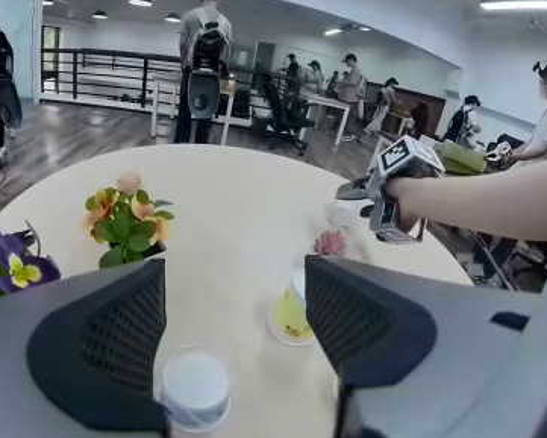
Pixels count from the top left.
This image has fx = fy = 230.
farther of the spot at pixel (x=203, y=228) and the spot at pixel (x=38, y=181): spot at pixel (x=38, y=181)
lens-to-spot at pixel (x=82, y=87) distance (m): 2.7
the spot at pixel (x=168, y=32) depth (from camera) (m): 3.1
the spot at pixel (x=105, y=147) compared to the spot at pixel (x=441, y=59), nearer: spot at pixel (x=105, y=147)
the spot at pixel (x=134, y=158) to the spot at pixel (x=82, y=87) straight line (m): 4.1
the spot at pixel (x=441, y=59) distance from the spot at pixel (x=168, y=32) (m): 5.7
